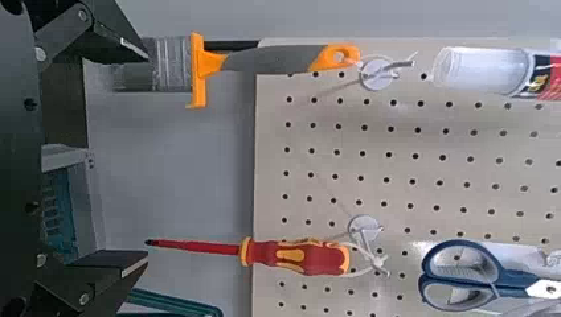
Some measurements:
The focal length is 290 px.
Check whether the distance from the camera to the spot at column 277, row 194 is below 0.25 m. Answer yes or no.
No
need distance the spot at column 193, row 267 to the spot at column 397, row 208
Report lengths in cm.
29.3 cm
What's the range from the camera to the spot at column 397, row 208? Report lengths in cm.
33.2 cm
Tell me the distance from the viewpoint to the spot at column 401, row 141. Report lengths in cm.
32.2 cm
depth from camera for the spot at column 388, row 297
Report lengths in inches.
13.7 in
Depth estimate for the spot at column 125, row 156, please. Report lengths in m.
0.404 m
